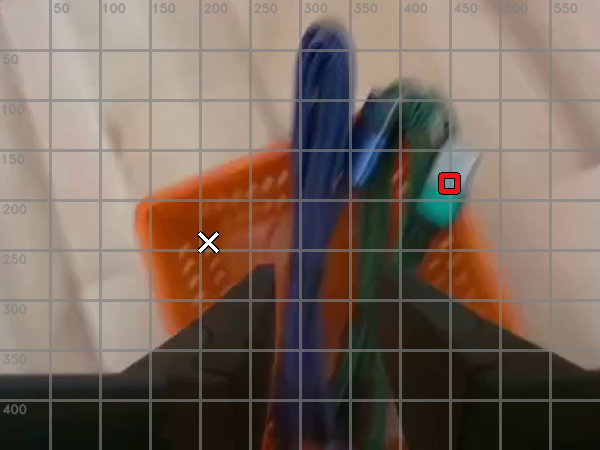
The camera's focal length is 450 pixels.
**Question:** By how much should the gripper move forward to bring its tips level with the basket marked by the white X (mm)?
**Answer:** 83 millimeters.

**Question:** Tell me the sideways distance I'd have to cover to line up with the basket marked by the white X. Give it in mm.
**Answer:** 44 millimeters left.

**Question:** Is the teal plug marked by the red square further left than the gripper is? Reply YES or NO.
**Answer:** NO.

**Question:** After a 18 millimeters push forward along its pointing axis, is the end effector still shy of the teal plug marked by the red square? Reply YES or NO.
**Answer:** YES.

